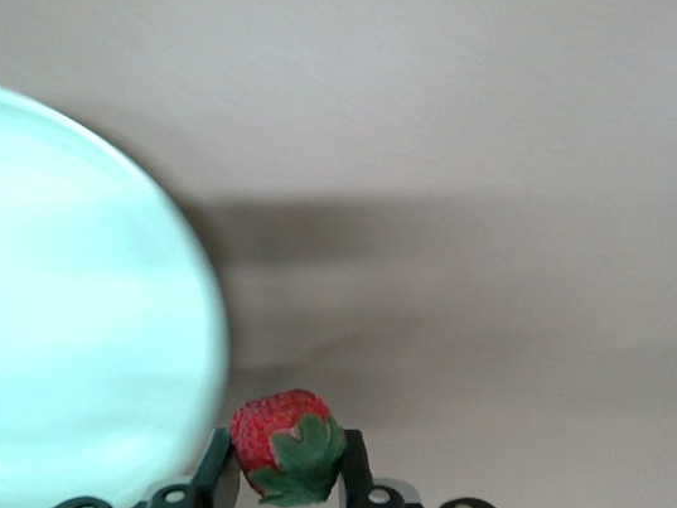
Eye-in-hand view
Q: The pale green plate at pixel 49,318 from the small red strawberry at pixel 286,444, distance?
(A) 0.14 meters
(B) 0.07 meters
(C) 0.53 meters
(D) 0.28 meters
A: (A) 0.14 meters
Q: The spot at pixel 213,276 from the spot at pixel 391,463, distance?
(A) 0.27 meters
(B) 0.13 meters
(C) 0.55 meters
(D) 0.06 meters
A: (B) 0.13 meters
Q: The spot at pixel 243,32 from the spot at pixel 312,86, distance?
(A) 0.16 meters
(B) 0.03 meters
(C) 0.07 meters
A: (B) 0.03 meters
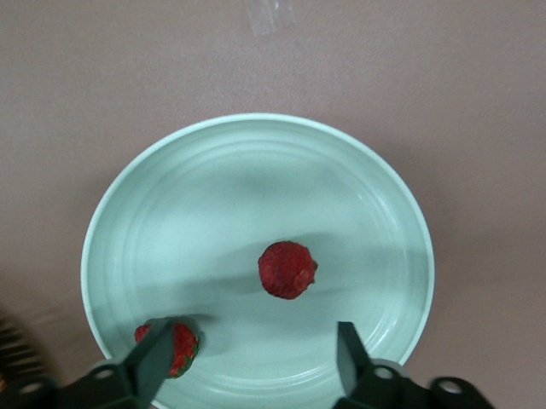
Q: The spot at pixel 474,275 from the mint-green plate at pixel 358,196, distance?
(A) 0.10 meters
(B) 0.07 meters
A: (A) 0.10 meters
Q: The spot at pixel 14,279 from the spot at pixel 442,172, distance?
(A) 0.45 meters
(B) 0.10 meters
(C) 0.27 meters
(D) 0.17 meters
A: (C) 0.27 meters
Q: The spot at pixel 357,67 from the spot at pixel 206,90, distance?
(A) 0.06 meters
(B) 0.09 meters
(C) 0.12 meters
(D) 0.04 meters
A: (B) 0.09 meters
